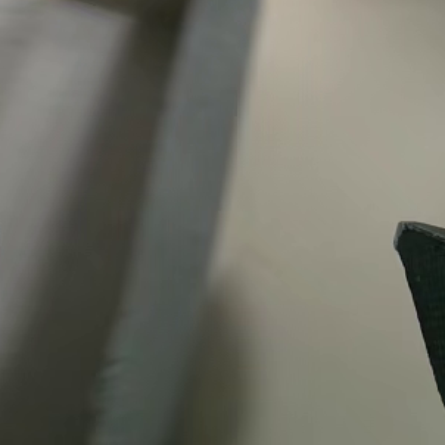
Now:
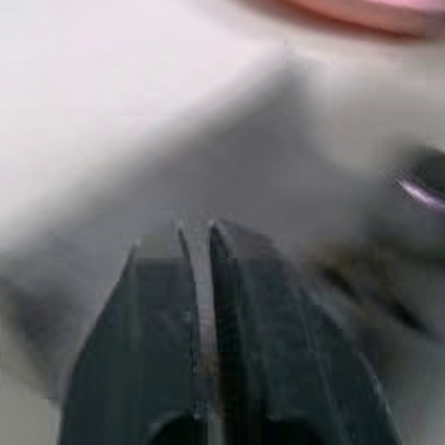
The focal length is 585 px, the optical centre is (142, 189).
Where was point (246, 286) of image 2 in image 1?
on the gripper
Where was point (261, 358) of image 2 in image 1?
on the gripper
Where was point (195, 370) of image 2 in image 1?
on the gripper
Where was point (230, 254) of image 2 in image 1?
on the gripper
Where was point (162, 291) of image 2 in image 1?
on the gripper
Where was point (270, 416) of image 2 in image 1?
on the gripper
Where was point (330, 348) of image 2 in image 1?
on the gripper
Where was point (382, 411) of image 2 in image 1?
on the gripper
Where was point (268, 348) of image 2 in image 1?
on the gripper
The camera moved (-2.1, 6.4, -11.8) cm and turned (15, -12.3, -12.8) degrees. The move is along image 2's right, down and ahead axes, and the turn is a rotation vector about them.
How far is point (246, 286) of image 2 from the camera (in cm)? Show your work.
In image 1: it moves with the camera, so can't triangulate
Depth by eye ≈ 7.5 cm
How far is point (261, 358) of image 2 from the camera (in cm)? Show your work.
In image 1: it moves with the camera, so can't triangulate
Depth by eye ≈ 6.5 cm
